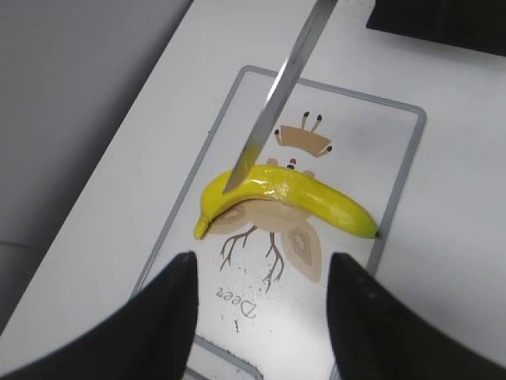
For alignment with the banana, what lateral step should the arm take in inches? Use signs: + is right.
Answer:
+1.2
Determine the axial distance between the fingertips and the banana. Measure in inches.
Answer:
9.9
